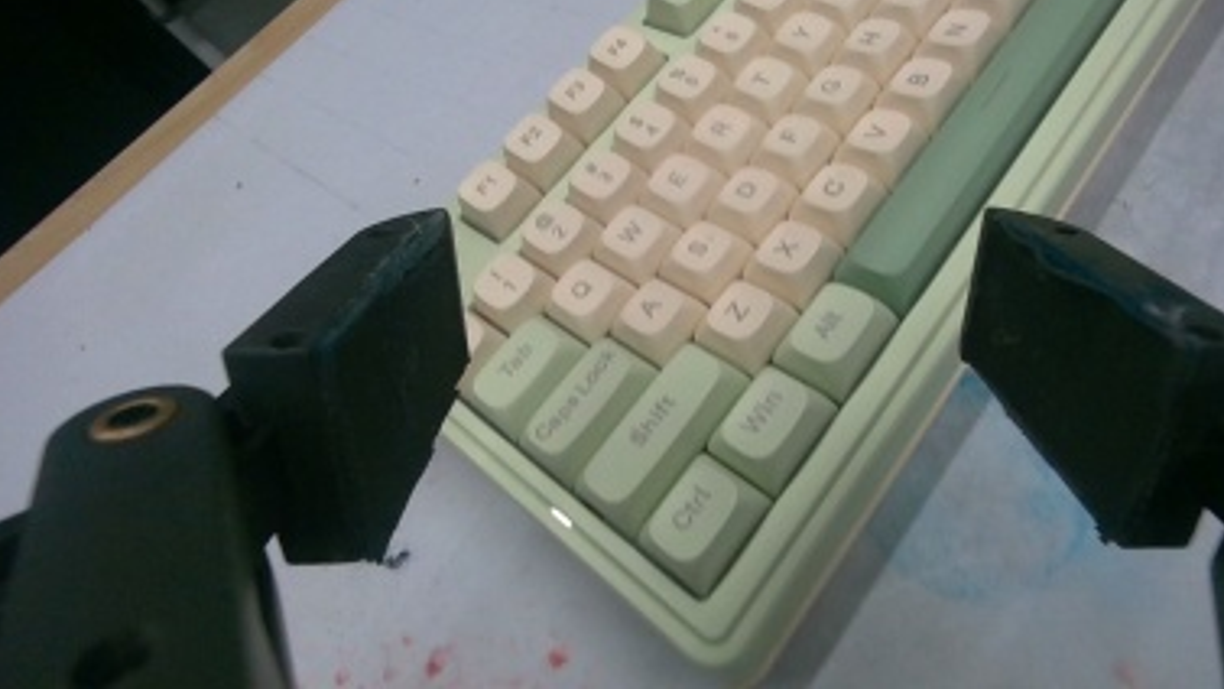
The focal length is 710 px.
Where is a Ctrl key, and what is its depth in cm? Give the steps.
Location: (709, 515)
Endpoints: (670, 569), (735, 476)
Size in pixels = √((735 - 670)² + (569 - 476)²) = 113 px
Physical size ≈ 2.1 cm
Depth = focal length × physical size / size in pixels = 710 × 2.1 / 113 = 13.2 cm
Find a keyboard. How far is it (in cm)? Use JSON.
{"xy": [871, 73], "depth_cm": 18.4}
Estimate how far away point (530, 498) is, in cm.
15.4
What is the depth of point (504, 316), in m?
0.174
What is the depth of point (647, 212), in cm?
17.7
